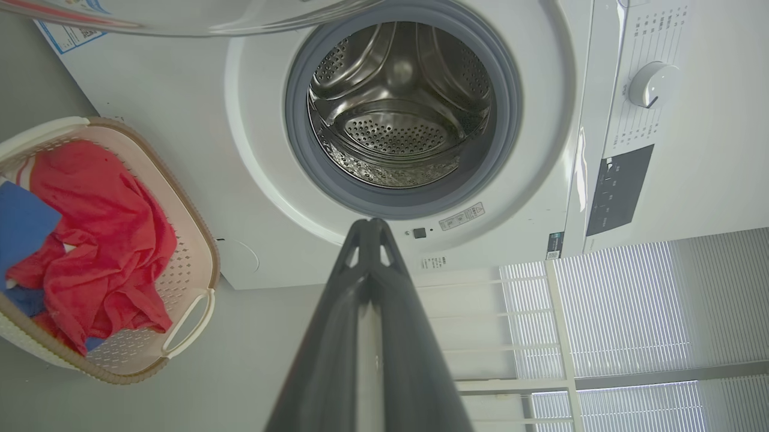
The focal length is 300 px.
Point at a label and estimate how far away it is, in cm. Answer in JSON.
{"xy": [473, 212], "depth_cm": 51.8}
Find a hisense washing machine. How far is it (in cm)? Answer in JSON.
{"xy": [412, 113], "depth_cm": 80.3}
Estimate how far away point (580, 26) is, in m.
0.332
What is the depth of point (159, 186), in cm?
43.4
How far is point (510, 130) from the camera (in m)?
0.422
